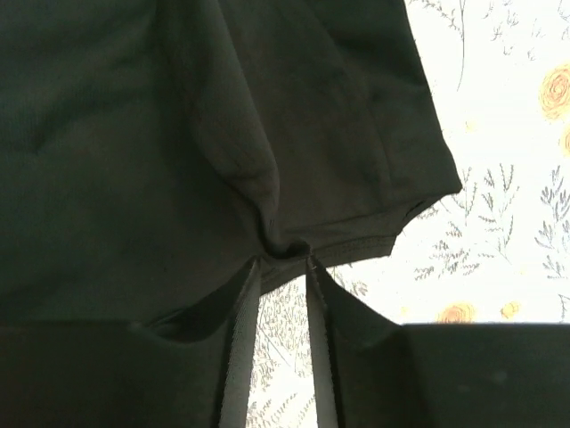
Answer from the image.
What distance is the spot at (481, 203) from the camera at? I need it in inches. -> ~10 in
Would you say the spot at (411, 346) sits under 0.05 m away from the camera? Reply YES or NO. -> YES
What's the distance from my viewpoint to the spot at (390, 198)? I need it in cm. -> ~22 cm
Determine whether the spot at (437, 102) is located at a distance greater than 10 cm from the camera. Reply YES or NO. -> YES
